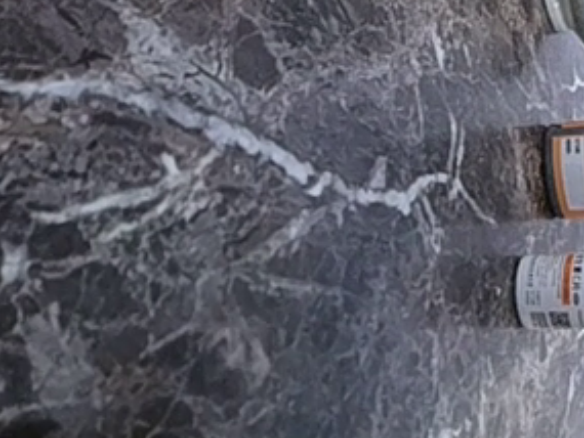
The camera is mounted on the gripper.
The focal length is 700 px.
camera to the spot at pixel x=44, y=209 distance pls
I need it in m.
About 0.107 m

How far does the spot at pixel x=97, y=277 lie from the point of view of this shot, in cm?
About 11.4 cm

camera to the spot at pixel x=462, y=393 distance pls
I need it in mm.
About 244 mm

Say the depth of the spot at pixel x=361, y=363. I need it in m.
About 0.184 m

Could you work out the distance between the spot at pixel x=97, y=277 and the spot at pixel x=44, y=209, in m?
About 0.015 m

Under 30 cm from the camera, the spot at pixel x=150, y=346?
Yes

